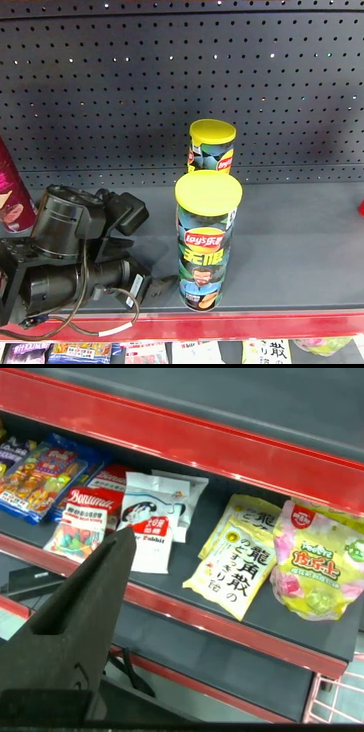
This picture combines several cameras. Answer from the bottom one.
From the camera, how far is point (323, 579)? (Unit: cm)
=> 51 centimetres
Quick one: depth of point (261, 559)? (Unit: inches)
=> 25 inches
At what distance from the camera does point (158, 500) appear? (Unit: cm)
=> 72 centimetres
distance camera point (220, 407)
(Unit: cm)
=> 27 centimetres
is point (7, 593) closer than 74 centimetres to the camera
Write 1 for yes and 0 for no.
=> 0
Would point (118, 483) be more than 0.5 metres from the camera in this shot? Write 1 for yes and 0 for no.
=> 1
